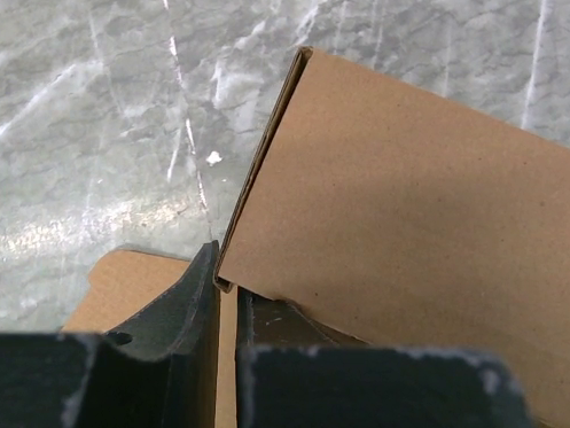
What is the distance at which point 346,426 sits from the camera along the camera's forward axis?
0.03 meters

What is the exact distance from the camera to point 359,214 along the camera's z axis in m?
0.10

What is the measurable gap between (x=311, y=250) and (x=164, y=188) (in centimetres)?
11.6

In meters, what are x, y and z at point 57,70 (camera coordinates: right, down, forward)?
(-0.106, -0.067, 0.200)

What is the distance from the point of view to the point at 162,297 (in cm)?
9.8

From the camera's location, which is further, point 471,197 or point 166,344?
point 471,197

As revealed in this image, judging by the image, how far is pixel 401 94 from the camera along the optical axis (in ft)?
0.35

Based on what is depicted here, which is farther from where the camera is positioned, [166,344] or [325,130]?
[325,130]

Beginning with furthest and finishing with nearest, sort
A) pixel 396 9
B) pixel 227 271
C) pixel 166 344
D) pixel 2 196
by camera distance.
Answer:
pixel 396 9, pixel 2 196, pixel 227 271, pixel 166 344

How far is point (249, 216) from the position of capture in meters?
0.10

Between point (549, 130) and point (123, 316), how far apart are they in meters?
0.21

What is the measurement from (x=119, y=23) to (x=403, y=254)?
17.5 centimetres

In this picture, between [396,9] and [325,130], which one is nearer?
[325,130]

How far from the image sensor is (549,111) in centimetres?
21.7

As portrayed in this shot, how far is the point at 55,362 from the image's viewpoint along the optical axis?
0.03 m

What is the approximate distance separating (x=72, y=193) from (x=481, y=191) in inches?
6.61

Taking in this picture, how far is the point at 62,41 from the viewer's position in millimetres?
201

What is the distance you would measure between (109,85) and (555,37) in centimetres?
21.2

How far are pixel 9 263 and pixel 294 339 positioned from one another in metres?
0.17

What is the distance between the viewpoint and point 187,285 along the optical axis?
106 mm

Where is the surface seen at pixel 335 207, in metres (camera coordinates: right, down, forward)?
(0.011, -0.002, 0.104)

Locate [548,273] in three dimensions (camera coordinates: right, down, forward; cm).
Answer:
(6.0, 1.4, 10.7)

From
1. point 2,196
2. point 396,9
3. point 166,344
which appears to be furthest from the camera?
point 396,9
